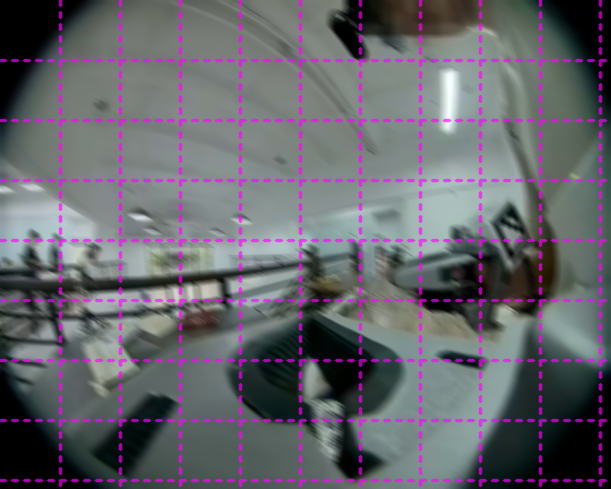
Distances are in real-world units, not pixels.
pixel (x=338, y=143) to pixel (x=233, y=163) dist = 281 centimetres
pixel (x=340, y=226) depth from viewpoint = 535 centimetres
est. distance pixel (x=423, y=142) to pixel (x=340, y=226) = 370 centimetres
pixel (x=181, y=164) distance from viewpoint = 287 centimetres
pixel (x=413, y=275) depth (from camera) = 15 centimetres
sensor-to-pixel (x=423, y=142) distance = 231 centimetres
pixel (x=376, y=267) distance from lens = 466 centimetres
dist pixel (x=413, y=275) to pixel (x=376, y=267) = 512 centimetres
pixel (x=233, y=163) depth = 343 centimetres
